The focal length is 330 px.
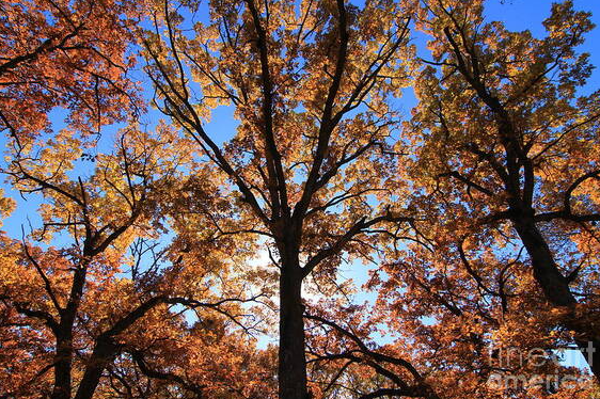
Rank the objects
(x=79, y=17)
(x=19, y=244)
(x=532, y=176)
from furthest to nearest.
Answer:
(x=19, y=244), (x=532, y=176), (x=79, y=17)

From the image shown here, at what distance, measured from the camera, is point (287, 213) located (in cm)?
806

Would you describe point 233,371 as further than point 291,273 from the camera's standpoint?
Yes

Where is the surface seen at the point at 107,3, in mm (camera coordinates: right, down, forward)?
(-4052, -4118, 6822)

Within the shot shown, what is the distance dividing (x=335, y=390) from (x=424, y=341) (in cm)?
1676

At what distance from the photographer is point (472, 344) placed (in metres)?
8.46

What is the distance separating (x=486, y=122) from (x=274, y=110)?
6.05 m

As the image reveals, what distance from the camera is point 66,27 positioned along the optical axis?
6491mm

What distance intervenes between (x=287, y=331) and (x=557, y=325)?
5.19 m

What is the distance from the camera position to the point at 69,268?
31.5ft

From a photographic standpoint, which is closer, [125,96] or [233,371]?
[125,96]

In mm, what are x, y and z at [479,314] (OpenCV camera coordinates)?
(5252, 3352, 9525)

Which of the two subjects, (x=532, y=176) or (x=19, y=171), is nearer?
(x=532, y=176)

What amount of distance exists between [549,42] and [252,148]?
8419mm

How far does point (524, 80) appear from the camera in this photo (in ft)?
30.0

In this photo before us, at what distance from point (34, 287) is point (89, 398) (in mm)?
3497

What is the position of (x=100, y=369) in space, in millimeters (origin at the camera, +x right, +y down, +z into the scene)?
(-5014, 4286, 8140)

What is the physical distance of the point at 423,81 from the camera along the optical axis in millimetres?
11802

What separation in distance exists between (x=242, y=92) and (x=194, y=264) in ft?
18.7

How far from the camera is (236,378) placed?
11.3 meters

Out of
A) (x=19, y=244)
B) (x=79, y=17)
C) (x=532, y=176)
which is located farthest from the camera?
(x=19, y=244)

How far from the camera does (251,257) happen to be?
11.9 m

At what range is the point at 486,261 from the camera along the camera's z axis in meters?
12.3
